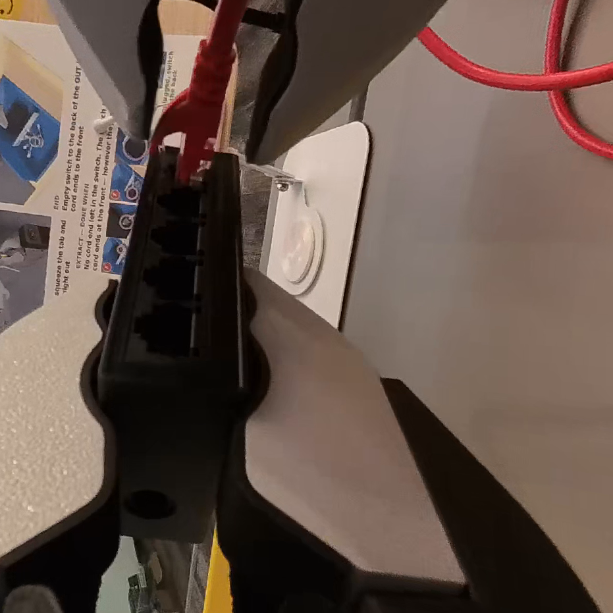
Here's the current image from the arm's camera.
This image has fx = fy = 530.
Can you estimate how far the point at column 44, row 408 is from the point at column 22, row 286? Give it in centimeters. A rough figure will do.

37 cm

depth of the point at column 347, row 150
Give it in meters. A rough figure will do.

0.48 m

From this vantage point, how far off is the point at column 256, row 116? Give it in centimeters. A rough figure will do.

12 cm

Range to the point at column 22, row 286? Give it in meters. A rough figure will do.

0.39 m

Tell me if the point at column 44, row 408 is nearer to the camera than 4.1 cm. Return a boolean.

false

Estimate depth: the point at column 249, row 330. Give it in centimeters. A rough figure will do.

11 cm

